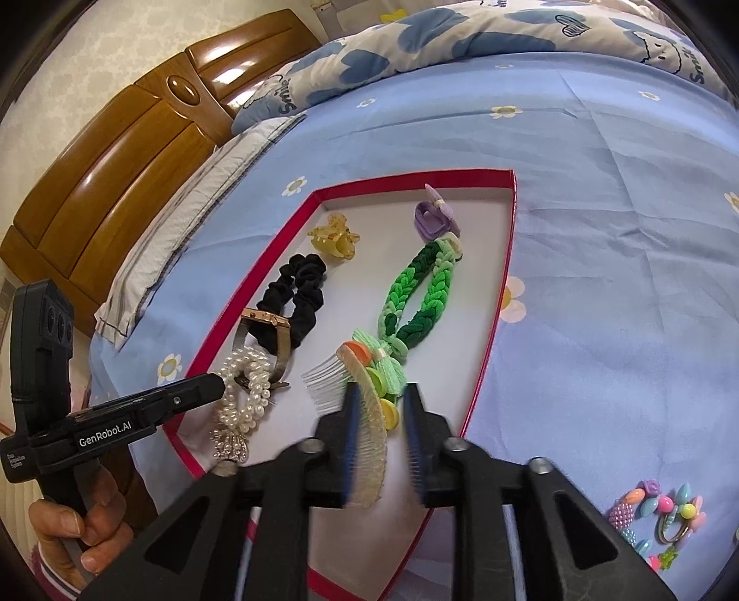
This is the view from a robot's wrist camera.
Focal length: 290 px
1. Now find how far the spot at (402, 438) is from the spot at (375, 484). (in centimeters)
~2.9 cm
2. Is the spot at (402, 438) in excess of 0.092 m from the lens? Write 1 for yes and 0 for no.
1
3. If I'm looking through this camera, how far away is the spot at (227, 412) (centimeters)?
Close to 17.5 cm.
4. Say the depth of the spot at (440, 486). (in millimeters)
65 mm.
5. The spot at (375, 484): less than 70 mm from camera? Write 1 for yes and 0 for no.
0
